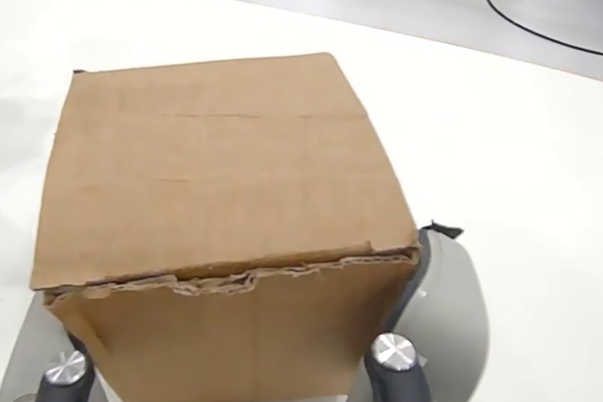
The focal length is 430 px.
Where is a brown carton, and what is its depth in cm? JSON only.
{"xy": [226, 249], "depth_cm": 8.8}
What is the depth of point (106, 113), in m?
0.12
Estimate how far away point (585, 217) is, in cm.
20.9
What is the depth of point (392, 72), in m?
0.29
